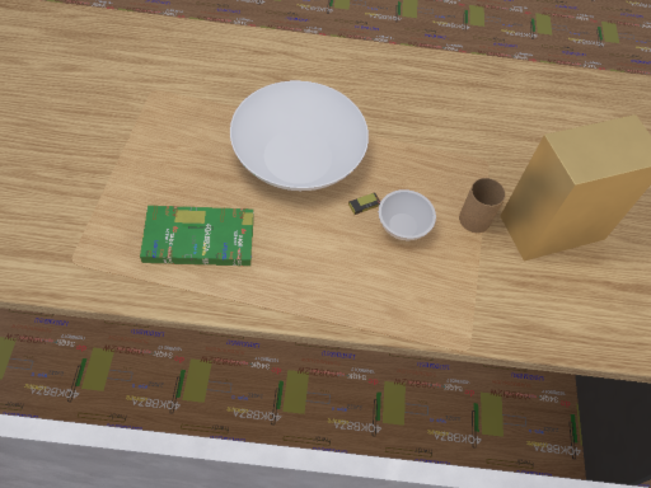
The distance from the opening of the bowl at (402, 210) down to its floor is 0.037 metres.
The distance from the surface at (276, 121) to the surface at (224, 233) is 0.262 metres.
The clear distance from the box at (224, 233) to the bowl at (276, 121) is 0.049 metres.
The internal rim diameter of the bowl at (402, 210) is 0.088 metres.
